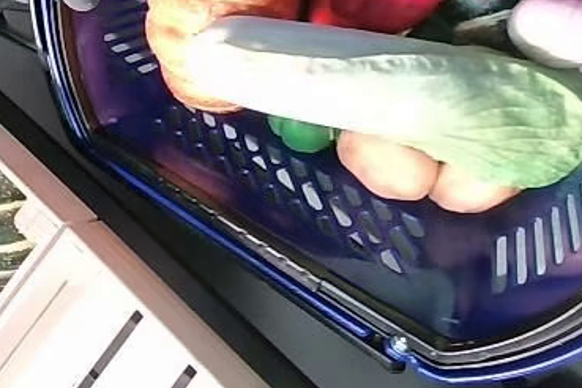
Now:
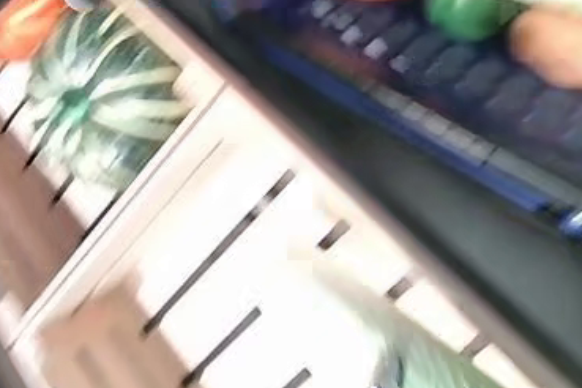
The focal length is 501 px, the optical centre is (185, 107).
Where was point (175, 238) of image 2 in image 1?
[30, 381]
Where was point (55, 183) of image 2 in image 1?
out of view
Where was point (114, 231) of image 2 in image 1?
out of view
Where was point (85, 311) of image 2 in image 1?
out of view
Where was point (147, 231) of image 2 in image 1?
out of view
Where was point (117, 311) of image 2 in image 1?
out of view
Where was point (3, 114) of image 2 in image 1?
out of view
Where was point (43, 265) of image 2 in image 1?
out of view
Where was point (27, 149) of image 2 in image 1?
out of view
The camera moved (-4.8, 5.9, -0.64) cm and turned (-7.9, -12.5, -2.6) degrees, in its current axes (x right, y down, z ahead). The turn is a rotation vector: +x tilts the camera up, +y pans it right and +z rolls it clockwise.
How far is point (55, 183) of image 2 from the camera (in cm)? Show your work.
Match in image 1: out of view, so can't triangulate
Depth by eye ≈ 83.5 cm
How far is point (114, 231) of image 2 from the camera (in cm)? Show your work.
Match in image 1: out of view, so can't triangulate
Depth by eye ≈ 58.2 cm
